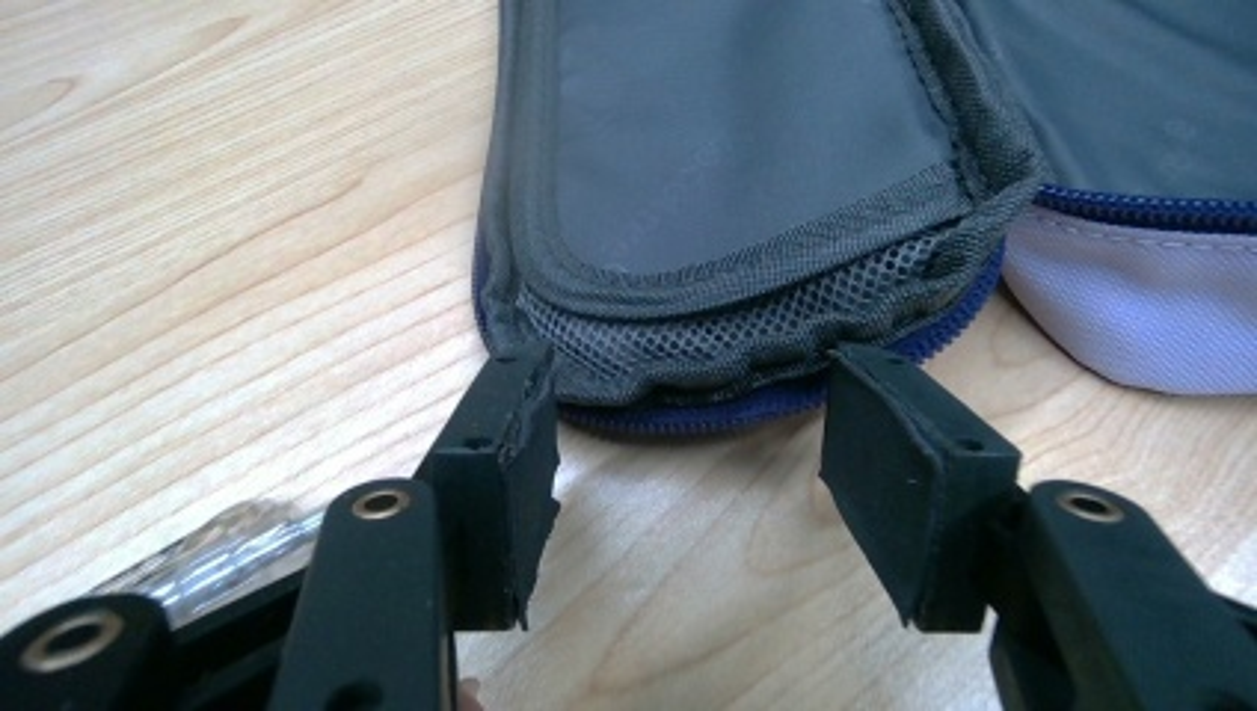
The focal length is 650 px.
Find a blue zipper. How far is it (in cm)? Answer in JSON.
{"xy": [1154, 214], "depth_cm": 10.8}
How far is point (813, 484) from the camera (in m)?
0.115
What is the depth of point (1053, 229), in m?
0.120
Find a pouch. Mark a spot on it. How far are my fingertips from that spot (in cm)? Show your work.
Where the fingertips would meet: pixel (683, 398), depth ≈ 11.4 cm
Pouch: pixel (766, 170), depth ≈ 12.5 cm
Forward = object depth - fingertip depth = 12.5 - 11.4 = 1.1 cm
Right of the fingertips ≈ 1.7 cm
Down from the fingertips ≈ -4.4 cm
Straight-line distance = sqrt(forward^2 + right^2 + down^2) = sqrt(1.1^2 + 1.7^2 + (-4.4)^2) = 4.8 cm
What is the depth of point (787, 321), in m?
0.104
